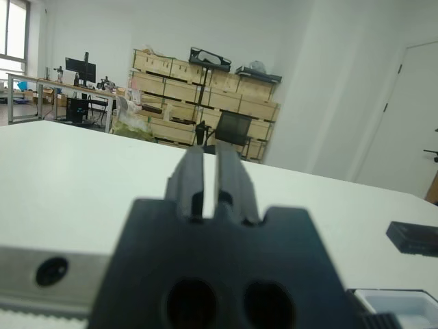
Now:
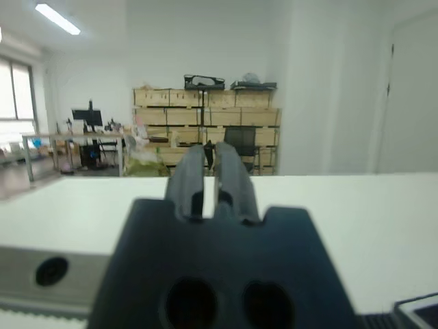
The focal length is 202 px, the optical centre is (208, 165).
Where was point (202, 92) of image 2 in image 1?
[206, 69]
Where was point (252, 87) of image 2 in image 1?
[257, 76]
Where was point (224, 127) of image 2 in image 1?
[220, 110]
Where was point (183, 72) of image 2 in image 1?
[190, 44]
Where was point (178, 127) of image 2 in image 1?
[174, 101]
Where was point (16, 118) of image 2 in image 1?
[4, 55]
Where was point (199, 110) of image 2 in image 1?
[199, 87]
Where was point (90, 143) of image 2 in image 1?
[79, 97]
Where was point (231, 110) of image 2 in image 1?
[231, 95]
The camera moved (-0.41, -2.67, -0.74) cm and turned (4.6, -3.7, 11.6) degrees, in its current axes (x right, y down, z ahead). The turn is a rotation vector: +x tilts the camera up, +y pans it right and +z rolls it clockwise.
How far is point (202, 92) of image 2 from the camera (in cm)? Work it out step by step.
Match in image 1: (206, 69)
Lens distortion: small
Without the rotation = (206, 69) rotated by (-4.6, 3.7, -11.6) degrees = (202, 89)
Disparity in y = 89 - 92 = -3 px, too small to triangulate
Depth by eye ≈ 285.1 cm
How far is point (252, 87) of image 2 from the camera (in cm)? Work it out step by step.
Match in image 1: (257, 76)
Lens distortion: small
Without the rotation = (257, 76) rotated by (-4.6, 3.7, -11.6) degrees = (252, 84)
Disparity in y = 84 - 87 = -3 px, too small to triangulate
Depth by eye ≈ 269.1 cm
